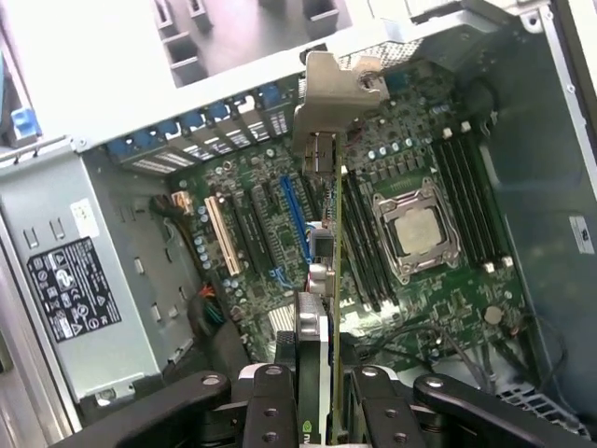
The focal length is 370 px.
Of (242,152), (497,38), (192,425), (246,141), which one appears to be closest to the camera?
(192,425)

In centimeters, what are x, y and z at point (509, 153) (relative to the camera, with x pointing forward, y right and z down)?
(34.1, 19.9, -7.0)

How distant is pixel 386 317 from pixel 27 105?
18.40 inches

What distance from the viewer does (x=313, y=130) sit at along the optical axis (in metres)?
0.14

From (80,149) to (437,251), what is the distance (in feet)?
1.11

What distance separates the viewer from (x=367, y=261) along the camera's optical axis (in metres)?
0.39

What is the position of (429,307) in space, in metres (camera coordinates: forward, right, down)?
(0.398, 0.143, 0.086)

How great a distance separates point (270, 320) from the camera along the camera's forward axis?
0.40 metres

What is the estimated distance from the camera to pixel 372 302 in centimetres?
39.6

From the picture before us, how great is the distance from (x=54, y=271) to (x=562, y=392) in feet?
1.62

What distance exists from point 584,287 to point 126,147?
38.2 centimetres

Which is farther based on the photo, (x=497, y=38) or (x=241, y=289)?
(x=241, y=289)

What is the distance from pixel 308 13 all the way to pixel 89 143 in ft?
0.89

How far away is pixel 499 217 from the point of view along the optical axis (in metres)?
0.39

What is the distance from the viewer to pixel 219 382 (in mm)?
96

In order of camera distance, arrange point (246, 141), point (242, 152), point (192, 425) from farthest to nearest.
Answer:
point (242, 152) > point (246, 141) > point (192, 425)

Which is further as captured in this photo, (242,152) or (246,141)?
(242,152)

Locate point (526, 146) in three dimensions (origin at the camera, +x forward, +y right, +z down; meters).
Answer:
(0.312, 0.196, -0.070)

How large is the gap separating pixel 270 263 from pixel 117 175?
0.17 metres

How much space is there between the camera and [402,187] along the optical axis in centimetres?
39.1

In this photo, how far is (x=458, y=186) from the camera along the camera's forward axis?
0.39m

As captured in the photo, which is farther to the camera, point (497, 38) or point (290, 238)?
point (290, 238)

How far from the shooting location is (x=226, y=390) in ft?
0.31
